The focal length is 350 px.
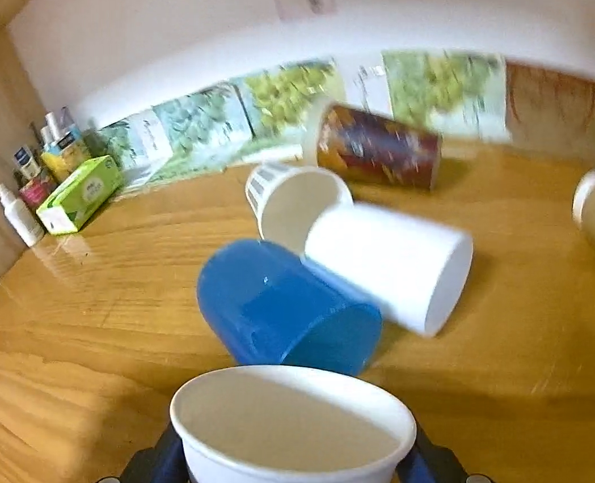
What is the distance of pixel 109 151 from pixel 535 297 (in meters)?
0.694

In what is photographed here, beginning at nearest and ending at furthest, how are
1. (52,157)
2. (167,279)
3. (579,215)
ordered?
(579,215)
(167,279)
(52,157)

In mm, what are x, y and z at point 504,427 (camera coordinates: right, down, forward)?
(108, 88, 137)

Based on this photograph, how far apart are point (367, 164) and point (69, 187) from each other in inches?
16.83

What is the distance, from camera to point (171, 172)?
1.672 ft

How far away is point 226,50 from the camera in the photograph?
440mm

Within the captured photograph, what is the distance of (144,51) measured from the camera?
45.7 cm

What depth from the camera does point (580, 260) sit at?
0.207 m

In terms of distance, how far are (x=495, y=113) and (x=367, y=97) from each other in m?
0.171

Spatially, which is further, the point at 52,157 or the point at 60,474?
the point at 52,157

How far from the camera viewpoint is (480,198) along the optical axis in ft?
0.942

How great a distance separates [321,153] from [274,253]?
5.69 inches

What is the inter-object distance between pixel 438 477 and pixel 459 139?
0.406 metres

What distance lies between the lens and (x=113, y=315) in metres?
0.281

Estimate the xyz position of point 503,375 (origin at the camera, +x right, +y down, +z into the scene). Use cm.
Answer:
(11.5, 6.8, 16.0)

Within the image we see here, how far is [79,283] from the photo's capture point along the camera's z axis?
1.129ft

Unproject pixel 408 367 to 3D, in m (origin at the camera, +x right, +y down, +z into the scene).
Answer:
(0.063, 0.068, 0.180)

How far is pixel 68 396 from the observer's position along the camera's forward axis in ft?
0.720

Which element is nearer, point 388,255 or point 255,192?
point 388,255

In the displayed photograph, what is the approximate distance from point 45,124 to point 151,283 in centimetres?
54.8

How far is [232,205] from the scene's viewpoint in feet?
1.219

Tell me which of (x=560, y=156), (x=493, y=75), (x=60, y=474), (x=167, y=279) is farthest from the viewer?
(x=493, y=75)

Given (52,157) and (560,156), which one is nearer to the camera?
(560,156)
